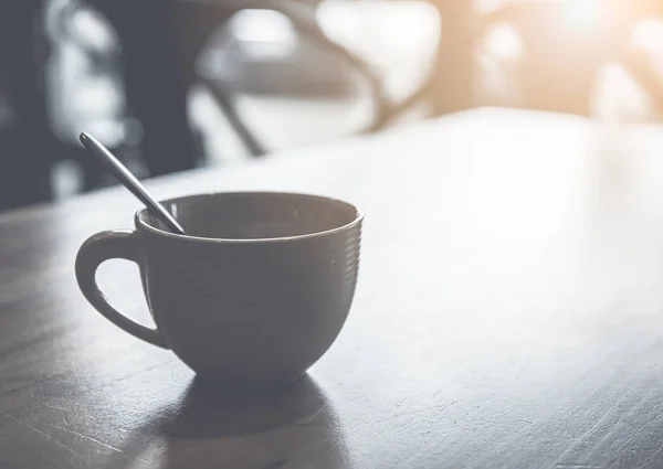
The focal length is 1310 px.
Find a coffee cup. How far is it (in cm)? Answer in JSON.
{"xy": [239, 280], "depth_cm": 54.2}
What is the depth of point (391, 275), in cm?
75.8
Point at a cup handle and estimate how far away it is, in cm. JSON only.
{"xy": [92, 289], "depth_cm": 58.6}
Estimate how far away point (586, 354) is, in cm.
63.3
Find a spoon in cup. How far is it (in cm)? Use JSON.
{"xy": [129, 181], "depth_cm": 57.0}
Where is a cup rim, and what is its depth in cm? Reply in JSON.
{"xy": [264, 240], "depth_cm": 53.8}
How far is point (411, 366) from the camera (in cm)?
61.0
